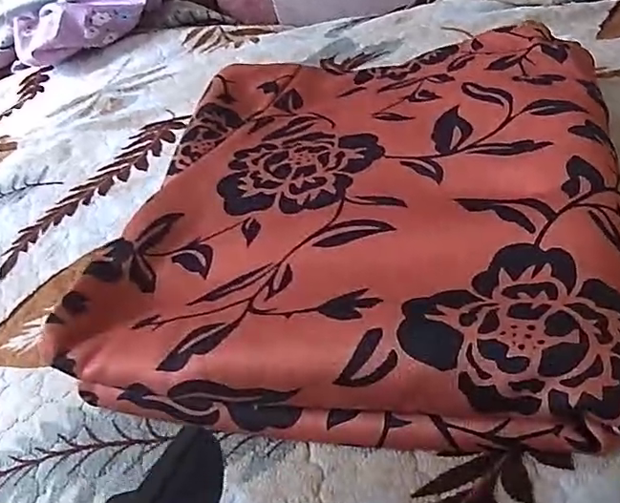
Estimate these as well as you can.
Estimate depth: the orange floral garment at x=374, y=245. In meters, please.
0.227

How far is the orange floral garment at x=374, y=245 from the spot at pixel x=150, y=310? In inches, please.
3.9

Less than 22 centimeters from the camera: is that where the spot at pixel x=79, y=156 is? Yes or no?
no

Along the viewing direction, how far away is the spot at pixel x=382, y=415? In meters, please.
0.195

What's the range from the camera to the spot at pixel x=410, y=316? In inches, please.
7.3

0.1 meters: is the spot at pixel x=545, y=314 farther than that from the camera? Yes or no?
yes

